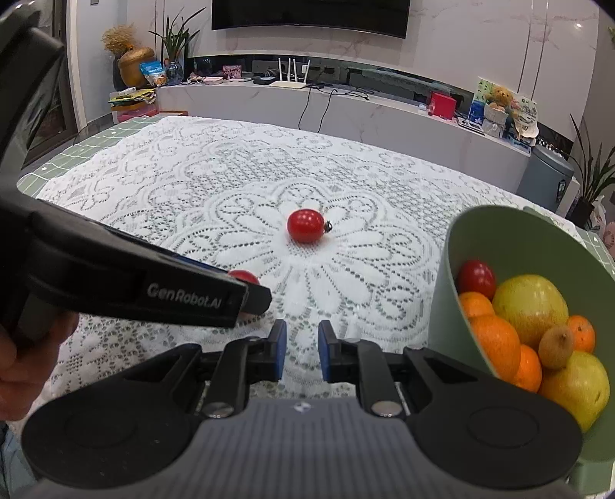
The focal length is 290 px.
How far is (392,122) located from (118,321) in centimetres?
146.7

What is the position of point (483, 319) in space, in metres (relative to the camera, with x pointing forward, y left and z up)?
(0.125, -0.092, -0.032)

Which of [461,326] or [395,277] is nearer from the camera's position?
[461,326]

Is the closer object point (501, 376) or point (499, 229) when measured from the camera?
point (501, 376)

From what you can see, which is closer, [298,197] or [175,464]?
[175,464]

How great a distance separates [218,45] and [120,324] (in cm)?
208.7

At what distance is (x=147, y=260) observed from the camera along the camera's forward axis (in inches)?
2.79

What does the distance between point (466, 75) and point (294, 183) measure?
1.54 metres

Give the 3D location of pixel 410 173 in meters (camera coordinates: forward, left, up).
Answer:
(0.392, -0.158, 0.126)

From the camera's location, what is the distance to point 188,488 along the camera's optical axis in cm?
3.2

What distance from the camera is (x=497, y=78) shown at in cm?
108.7

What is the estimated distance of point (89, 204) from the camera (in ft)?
0.94

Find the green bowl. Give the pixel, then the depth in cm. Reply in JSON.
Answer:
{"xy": [511, 234], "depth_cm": 18.3}

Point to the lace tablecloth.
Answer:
(192, 184)

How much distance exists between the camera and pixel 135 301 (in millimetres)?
70

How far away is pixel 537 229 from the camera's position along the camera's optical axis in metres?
0.18

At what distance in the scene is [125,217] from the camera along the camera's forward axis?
0.27 m

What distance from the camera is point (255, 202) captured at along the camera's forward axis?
30.0 centimetres

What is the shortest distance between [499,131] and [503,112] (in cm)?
11.2
